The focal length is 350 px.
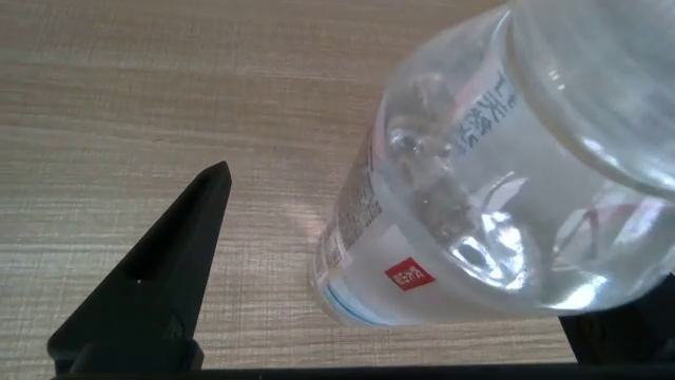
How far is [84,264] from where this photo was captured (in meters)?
0.180

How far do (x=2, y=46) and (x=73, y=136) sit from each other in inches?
3.31

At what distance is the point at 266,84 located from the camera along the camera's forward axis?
9.57 inches

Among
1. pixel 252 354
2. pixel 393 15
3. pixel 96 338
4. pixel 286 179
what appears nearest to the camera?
pixel 96 338

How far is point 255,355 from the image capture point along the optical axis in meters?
0.177

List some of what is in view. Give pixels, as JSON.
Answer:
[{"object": "bottle", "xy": [476, 181]}]

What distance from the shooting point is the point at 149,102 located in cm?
22.3

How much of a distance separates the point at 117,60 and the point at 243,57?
83 mm

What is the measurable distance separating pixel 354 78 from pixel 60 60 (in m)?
0.198

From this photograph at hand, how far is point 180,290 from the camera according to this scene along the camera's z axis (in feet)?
0.263

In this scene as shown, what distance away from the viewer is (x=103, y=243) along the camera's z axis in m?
0.185

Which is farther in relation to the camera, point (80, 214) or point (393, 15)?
point (393, 15)

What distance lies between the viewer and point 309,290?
19.3 centimetres

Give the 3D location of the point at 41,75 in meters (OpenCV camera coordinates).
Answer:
(-0.190, -0.072, 0.218)

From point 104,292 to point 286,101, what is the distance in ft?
0.621

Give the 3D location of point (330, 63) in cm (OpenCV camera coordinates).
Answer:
(-0.6, -9.4, 26.0)

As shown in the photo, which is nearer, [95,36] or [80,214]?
[80,214]

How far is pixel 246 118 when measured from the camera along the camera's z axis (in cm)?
23.0
